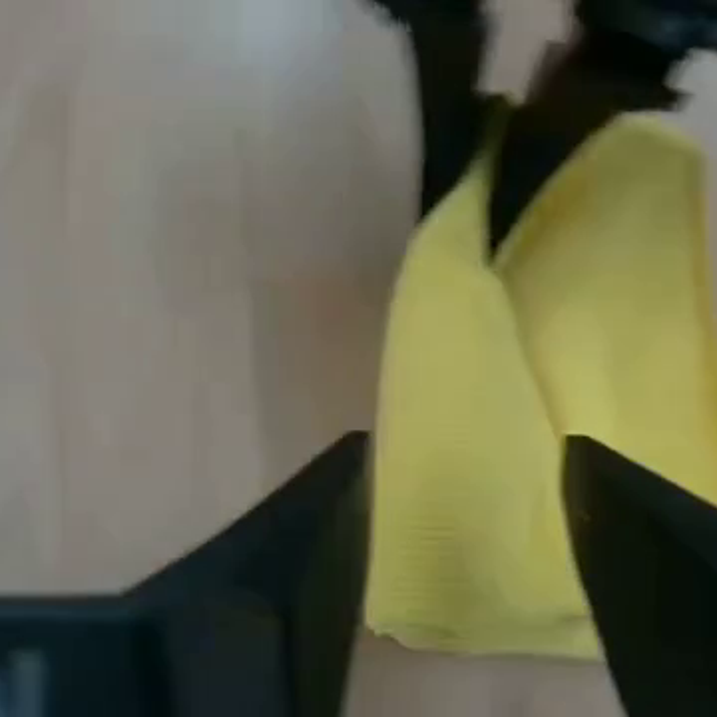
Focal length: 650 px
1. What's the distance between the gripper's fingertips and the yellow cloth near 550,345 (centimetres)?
9.1 centimetres
